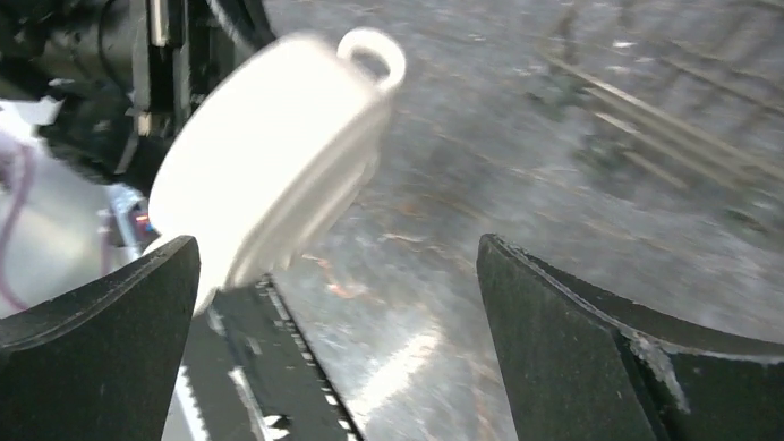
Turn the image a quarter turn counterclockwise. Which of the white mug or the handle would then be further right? the white mug
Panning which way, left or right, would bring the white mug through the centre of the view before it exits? left
